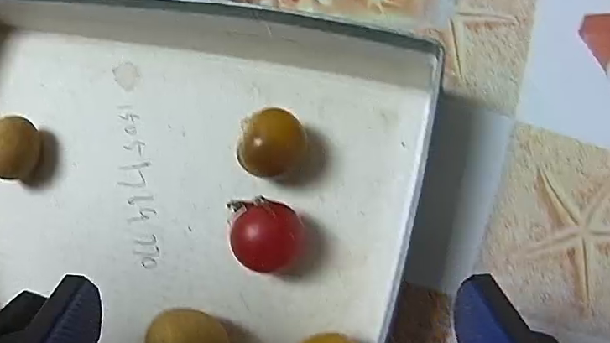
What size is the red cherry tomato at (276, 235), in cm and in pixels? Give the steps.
Actual size ≈ 2.2 cm
Opposite edges: (229, 235), (303, 235)
Size in the image = 303 − 229 = 74 px
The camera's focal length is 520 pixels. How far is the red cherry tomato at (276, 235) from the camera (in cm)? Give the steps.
Distance = focal length × actual size / size in the image = 520 × 2.2 / 74 = 15.5 cm
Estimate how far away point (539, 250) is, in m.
0.15
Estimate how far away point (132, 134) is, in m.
0.19
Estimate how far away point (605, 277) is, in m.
0.14
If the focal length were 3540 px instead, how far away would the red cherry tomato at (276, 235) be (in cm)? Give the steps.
Distance = focal length × actual size / size in the image = 3540 × 2.2 / 74 = 105.2 cm
